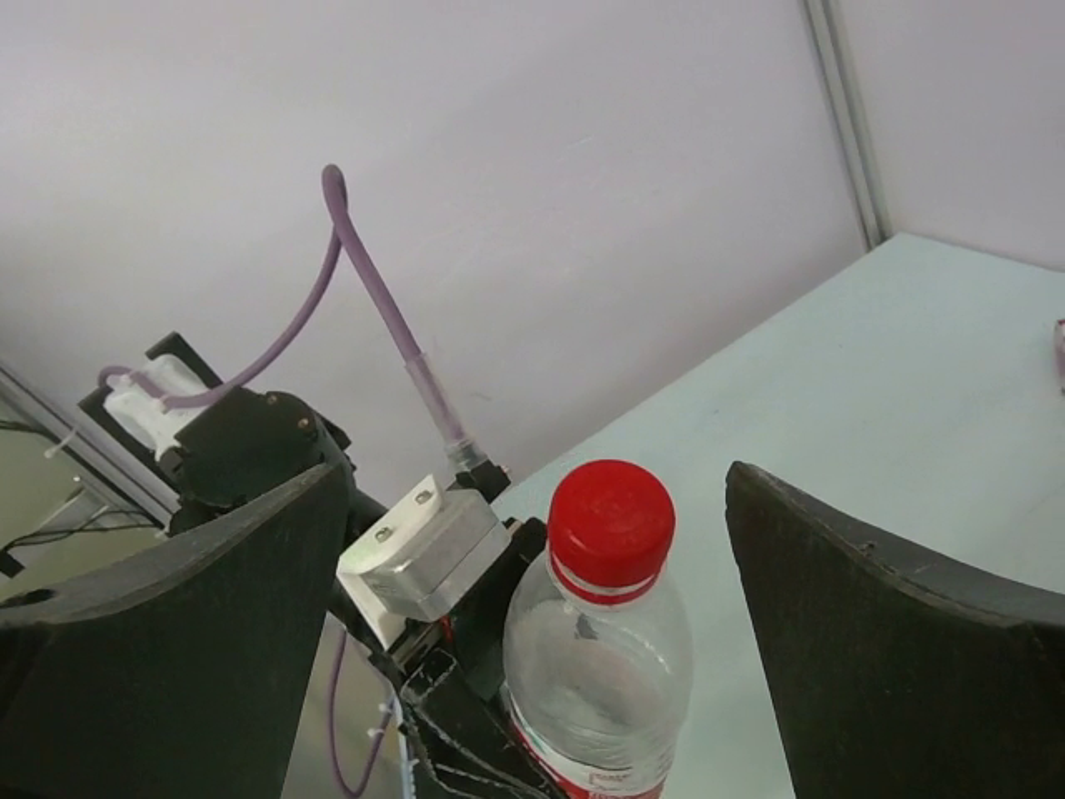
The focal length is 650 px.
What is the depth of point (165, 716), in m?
0.078
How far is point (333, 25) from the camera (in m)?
0.672
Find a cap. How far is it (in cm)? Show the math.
Location: (611, 520)
Edges: (610, 460), (610, 605)
Size in the image = 605 - 460 = 145 px
Real size: about 3.8 cm
Distance = focal length * real size / size in the image = 650 * 3.8 / 145 = 17.0 cm
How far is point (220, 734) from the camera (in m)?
0.092
